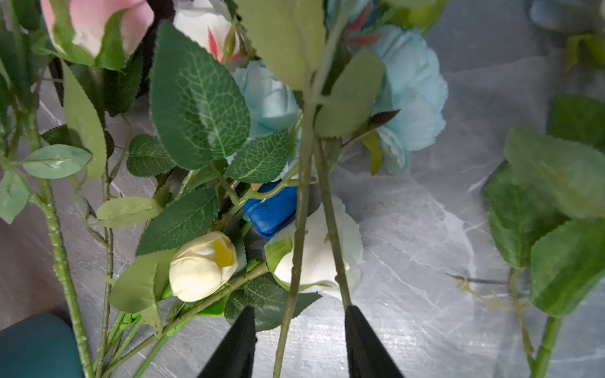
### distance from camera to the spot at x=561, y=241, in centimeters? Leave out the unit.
12

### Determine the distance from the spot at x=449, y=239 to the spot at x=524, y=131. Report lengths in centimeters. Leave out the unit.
7

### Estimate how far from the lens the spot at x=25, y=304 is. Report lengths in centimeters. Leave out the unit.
27

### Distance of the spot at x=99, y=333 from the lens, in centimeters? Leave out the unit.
24

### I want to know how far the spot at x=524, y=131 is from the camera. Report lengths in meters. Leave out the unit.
0.10

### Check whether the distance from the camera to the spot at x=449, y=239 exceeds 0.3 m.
Nope

